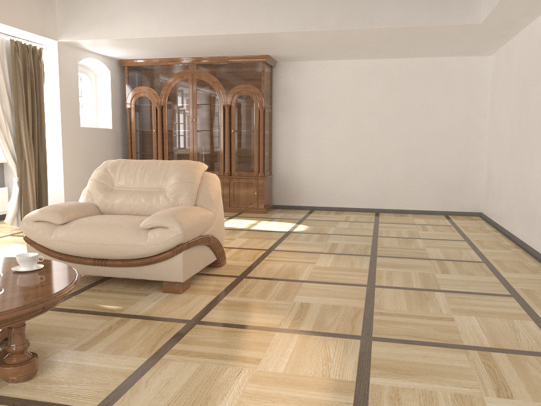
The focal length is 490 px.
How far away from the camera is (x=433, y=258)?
4509mm

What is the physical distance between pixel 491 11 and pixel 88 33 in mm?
4593

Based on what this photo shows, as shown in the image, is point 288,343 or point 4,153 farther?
point 4,153

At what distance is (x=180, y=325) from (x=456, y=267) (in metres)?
2.52

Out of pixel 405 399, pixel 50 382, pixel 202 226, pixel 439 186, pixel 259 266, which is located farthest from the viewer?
pixel 439 186

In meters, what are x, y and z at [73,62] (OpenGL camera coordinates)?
(-2.62, 1.87, -6.47)

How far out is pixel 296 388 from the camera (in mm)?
2094

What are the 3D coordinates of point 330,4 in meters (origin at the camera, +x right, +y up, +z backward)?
(0.66, 2.19, -5.36)

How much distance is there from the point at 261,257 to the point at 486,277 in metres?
1.91

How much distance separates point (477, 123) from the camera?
23.0 ft

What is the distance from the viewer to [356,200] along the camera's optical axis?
7.53m

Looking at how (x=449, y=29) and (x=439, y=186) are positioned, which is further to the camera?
(x=439, y=186)

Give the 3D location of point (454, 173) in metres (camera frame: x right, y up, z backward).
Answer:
(2.71, 0.44, -7.16)

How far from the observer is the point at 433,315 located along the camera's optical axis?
118 inches

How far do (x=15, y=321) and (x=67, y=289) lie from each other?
27cm

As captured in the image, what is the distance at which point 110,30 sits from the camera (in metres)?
5.97

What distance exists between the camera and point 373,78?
7.26 m

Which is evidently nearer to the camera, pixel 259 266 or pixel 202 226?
pixel 202 226

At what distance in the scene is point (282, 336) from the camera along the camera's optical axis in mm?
2665

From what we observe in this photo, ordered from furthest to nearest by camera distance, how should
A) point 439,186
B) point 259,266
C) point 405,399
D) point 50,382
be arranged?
1. point 439,186
2. point 259,266
3. point 50,382
4. point 405,399

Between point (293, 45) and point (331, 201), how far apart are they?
250 centimetres

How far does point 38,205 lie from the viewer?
6.12 meters

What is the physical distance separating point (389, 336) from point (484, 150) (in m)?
5.22
